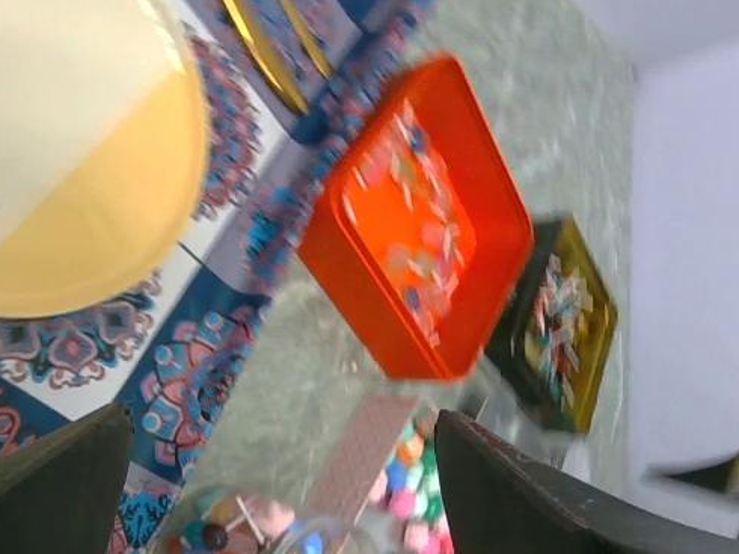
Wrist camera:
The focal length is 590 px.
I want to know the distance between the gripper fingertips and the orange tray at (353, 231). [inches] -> 9.1
